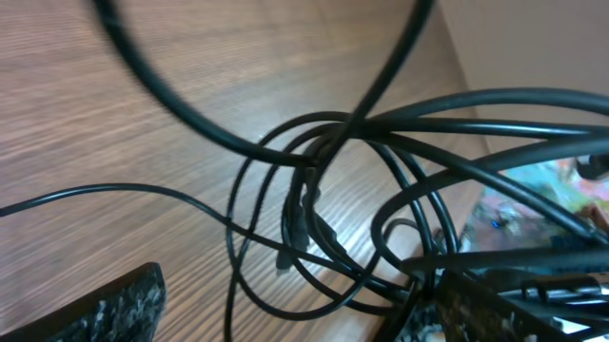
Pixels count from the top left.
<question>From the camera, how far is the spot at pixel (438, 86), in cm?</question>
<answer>About 65.1 cm from the camera.</answer>
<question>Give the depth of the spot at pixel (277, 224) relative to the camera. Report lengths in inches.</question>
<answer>12.7 in.</answer>
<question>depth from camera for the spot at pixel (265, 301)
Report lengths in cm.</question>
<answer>Looks like 29.8 cm.</answer>
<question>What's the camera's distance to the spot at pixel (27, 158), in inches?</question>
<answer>About 7.8 in.</answer>
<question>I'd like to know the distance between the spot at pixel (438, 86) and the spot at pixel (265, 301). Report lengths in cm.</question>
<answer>It comes to 56.7 cm.</answer>
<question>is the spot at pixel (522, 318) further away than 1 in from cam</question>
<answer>Yes</answer>
